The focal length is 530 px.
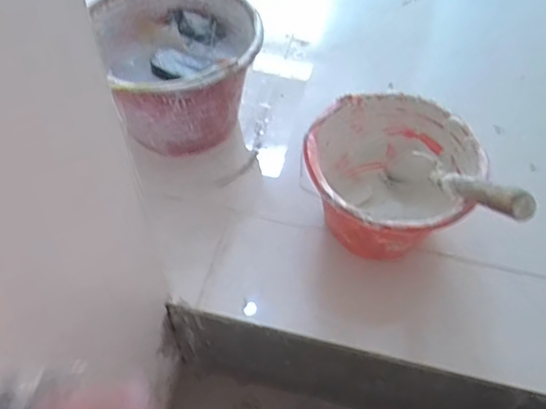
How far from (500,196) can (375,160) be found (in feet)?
0.960

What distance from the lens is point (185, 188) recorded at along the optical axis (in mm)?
833

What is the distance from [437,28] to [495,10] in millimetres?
167

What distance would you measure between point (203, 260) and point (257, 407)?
31.0cm

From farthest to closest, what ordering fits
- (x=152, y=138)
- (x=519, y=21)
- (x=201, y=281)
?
(x=519, y=21) > (x=152, y=138) > (x=201, y=281)

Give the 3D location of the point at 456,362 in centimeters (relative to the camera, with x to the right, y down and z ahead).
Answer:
(29.9, 25.7, 85.7)

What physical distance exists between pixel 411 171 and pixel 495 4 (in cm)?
57.0

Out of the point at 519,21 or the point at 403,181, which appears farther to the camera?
the point at 519,21

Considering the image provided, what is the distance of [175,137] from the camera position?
32.81 inches

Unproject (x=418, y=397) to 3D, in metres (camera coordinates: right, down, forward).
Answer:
(0.220, 0.292, 0.796)

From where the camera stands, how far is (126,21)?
2.875 feet

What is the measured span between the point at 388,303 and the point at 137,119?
1.639ft

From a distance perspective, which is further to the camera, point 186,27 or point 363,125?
point 186,27

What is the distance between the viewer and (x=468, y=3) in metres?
1.229

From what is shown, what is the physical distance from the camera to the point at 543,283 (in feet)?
2.617

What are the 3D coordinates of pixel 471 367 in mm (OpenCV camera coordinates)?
(318, 262, 843)

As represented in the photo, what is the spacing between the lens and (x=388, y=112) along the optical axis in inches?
31.95

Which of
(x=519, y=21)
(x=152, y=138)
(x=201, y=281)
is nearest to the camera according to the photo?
(x=201, y=281)

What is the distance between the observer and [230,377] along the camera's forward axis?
2.946 ft

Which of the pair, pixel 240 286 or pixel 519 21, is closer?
pixel 240 286

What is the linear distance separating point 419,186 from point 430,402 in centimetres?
33.3

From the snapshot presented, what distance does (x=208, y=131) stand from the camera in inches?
33.62

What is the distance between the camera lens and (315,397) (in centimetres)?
89.6
